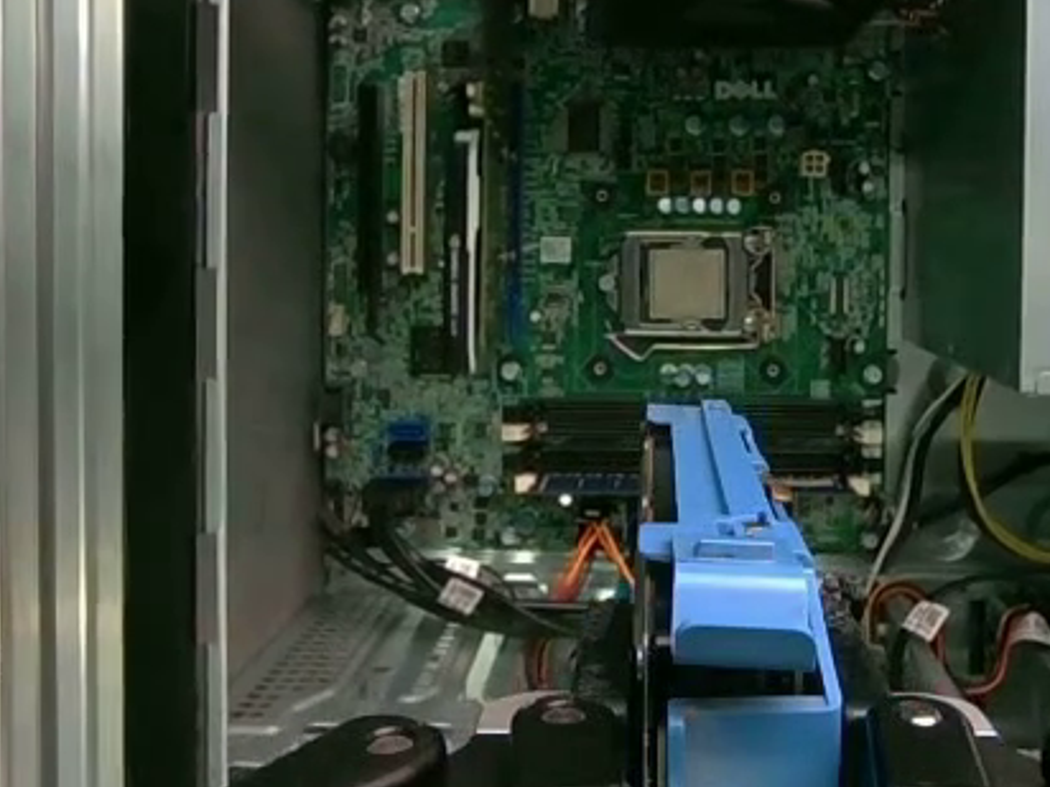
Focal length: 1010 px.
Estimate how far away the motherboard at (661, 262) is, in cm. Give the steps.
Actual span ≈ 24.1 cm
Edges: (328, 260), (886, 264)
Span in pixels = √((886 - 328)² + (264 - 260)²) = 558 px
Depth = focal length × actual span / span in pixels = 1010 × 24.1 / 558 = 43.6 cm
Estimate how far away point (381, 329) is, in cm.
43.5
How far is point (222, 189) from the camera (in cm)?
28.6
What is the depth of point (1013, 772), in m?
0.108
